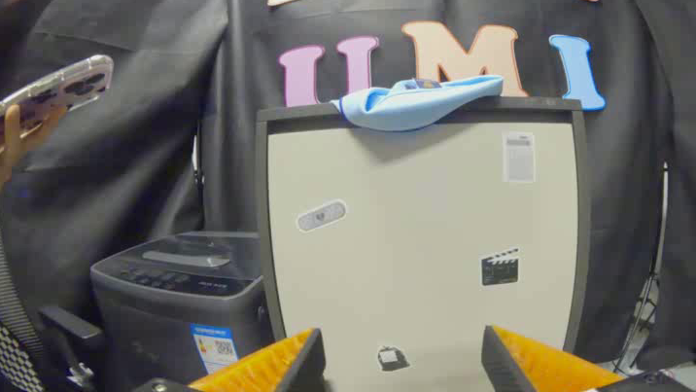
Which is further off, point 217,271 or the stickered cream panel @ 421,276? point 217,271
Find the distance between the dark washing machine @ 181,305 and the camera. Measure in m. 0.373
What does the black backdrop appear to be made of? Fabric
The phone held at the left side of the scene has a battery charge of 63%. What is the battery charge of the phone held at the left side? 63%
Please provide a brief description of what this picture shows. A pale, dark-framed panel bearing several stickers stands before black drapery, with a dark appliance to its left, colourful letters above it and orange-and-black gripper fingers in the foreground.
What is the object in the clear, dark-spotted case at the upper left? A mobile phone
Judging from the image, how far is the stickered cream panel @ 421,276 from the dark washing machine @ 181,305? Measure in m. 0.326
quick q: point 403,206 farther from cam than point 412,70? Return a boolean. False
